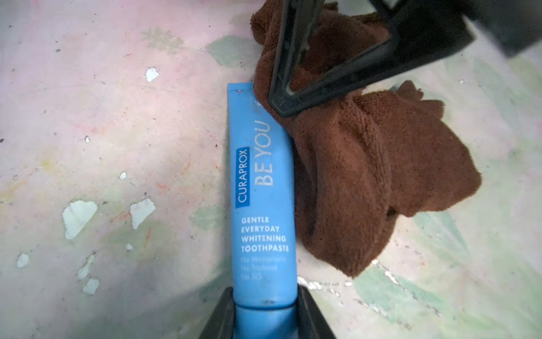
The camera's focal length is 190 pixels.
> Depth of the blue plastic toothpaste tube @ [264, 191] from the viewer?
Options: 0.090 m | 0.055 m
0.090 m
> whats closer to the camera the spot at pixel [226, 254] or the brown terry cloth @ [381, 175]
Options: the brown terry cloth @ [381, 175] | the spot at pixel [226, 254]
the brown terry cloth @ [381, 175]
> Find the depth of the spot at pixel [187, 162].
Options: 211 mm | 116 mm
116 mm
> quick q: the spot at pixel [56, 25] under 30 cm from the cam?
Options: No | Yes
Yes
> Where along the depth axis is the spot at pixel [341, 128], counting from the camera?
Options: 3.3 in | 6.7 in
3.3 in
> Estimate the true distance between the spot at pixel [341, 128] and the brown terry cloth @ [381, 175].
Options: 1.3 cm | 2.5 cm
2.5 cm
